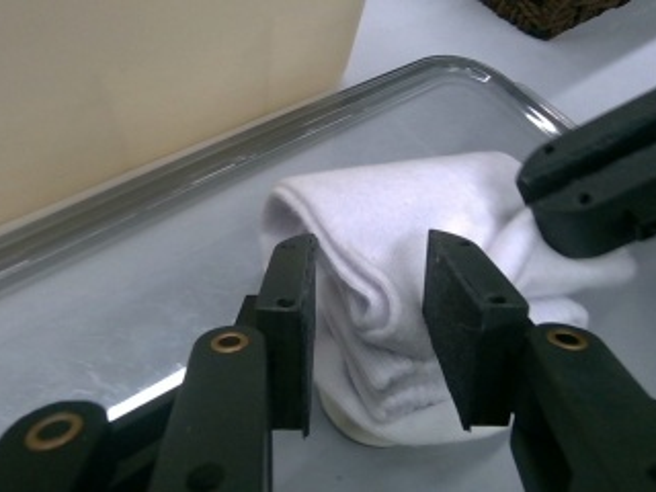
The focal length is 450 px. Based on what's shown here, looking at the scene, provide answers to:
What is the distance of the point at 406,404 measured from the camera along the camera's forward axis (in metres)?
0.10

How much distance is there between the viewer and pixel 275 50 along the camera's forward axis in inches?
6.15

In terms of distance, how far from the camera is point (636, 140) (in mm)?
110

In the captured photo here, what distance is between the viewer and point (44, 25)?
102 mm

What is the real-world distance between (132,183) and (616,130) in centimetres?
14.9

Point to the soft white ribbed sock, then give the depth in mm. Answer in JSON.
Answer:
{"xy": [404, 298], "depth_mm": 99}

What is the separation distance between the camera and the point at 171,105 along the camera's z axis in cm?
14.4

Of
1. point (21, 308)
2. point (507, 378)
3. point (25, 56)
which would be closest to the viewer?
point (507, 378)

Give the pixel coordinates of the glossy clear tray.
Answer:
[197, 175]

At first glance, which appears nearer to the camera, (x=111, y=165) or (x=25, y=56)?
(x=25, y=56)

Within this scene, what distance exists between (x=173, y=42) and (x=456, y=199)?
9.1 centimetres

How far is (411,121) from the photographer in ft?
0.65

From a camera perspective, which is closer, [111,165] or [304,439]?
[304,439]

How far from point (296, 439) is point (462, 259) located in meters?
0.07

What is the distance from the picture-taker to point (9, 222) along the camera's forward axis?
0.455ft

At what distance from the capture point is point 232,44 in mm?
141

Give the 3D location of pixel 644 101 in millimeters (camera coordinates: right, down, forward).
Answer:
(80, -37, 112)

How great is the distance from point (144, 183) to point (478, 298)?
12.9 cm

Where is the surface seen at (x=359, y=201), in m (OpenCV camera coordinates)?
(0.008, -0.011, 0.109)
